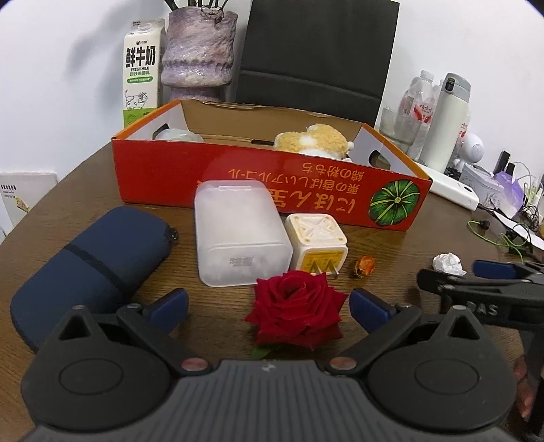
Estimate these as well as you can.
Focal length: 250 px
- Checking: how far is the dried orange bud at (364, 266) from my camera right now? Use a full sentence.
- The distance between the lens and the dried orange bud at (364, 266) is 193 millimeters.
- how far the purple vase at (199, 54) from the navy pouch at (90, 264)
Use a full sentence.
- As the crow flies, the purple vase at (199, 54) to the navy pouch at (90, 264) is 359 millimeters.
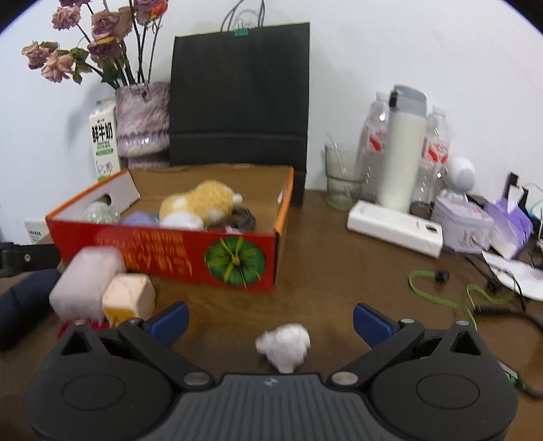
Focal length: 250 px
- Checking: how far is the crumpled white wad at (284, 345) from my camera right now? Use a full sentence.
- The distance between the lens and the crumpled white wad at (284, 345) is 177 millimeters.
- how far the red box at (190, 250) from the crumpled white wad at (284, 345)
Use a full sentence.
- As the crow flies, the red box at (190, 250) to the crumpled white wad at (284, 345) is 123 millimeters.
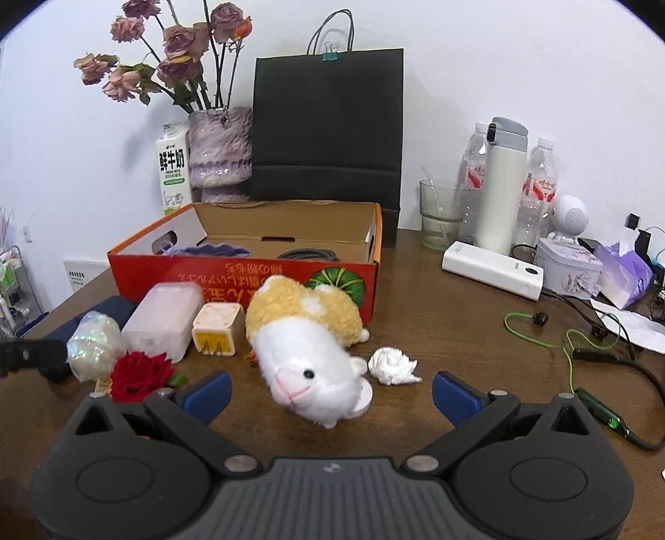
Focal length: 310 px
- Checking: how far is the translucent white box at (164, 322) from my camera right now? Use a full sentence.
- The distance between the lens and the translucent white box at (164, 322) is 250 millimeters.
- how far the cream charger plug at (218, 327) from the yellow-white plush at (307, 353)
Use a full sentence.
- As the crow flies, the cream charger plug at (218, 327) to the yellow-white plush at (307, 353) is 106 millimeters.
